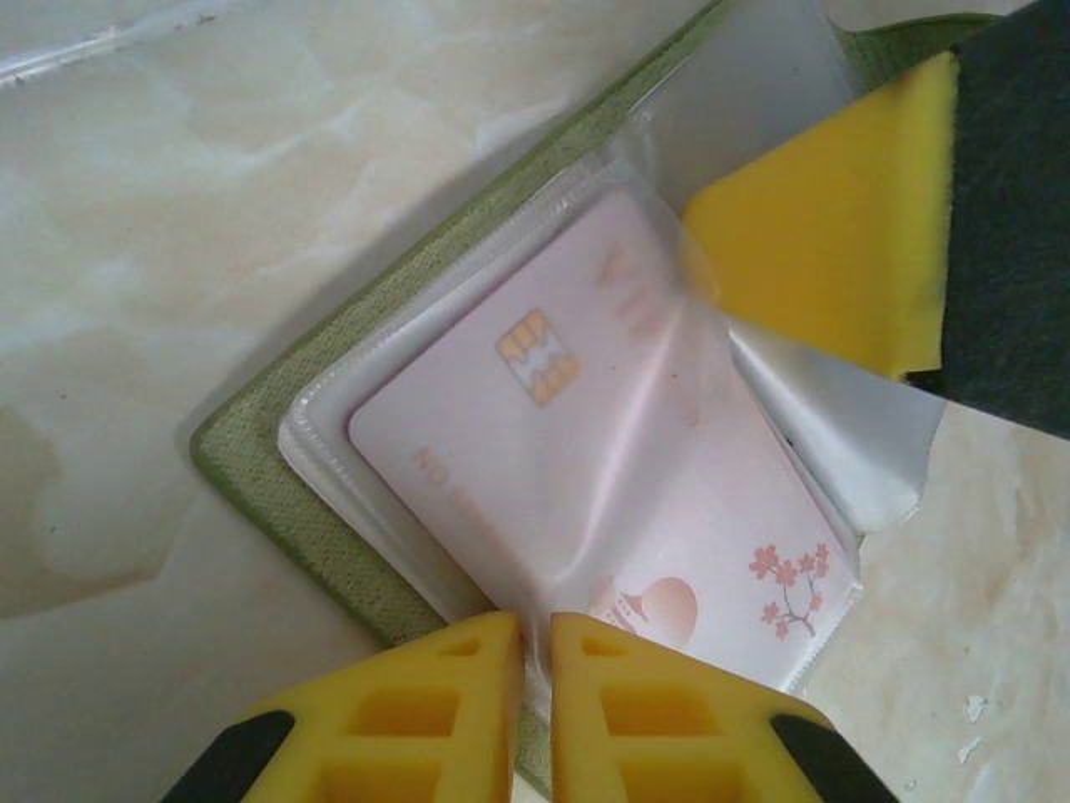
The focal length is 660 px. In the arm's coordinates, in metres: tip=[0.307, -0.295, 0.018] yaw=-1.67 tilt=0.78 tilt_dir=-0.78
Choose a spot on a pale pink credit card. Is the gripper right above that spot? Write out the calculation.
Pale pink credit card: at (550, 435)
Going straight down, the gripper lands at: (509, 639)
Error right in the image ≈ 0.005 m
Error up in the image ≈ 0.031 m
Image right, in the arm's axes = (cos(yaw), sin(yaw)) = (cos(-1.67), sin(-1.67)) = (-0.099, -0.995)
Image up, in the arm's axes = (-sin(yaw), cos(yaw)) = (0.995, -0.099)
Move = error right · image right + error up · image up = 0.005 · (-0.099, -0.995) + 0.031 · (0.995, -0.099) = (0.030, -0.008) m
Goal = tip + move = (0.307, -0.295) + (0.030, -0.008) = (0.337, -0.303) m
Length of the move = √(0.030² + (-0.008)²) = 0.031 m
Lined up (within 0.02 m)? 0.031 ≥ 0.02, so no
